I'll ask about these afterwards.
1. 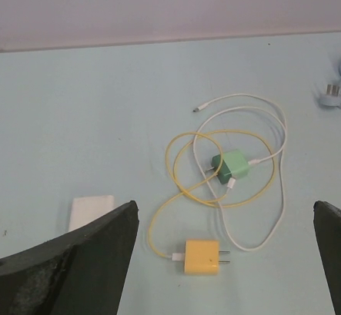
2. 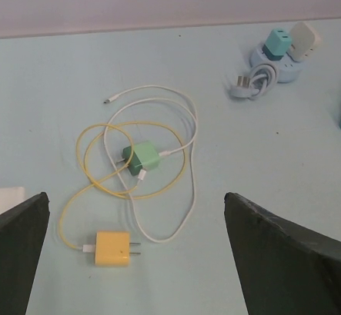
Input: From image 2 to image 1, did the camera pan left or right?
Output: left
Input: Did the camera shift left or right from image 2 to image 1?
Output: left
